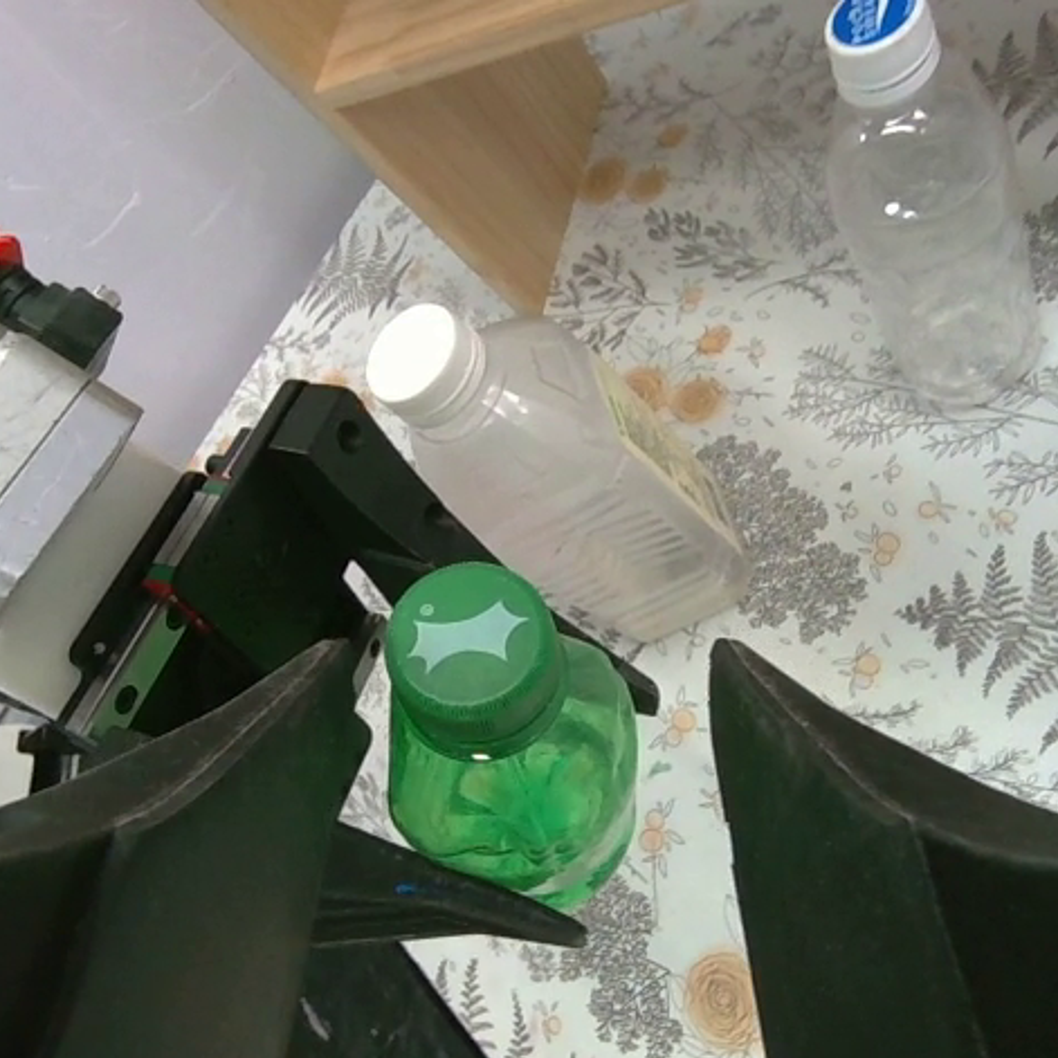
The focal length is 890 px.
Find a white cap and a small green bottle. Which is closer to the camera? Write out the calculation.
White cap: pixel (883, 46), depth ≈ 26.2 cm
Small green bottle: pixel (515, 724), depth ≈ 15.1 cm
Depths: 15.1 < 26.2
Closer to the camera: small green bottle
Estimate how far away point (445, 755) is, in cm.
16.4
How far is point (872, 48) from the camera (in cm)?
26.3
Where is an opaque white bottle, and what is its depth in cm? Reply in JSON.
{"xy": [549, 459], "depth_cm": 32.1}
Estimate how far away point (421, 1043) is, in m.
0.467
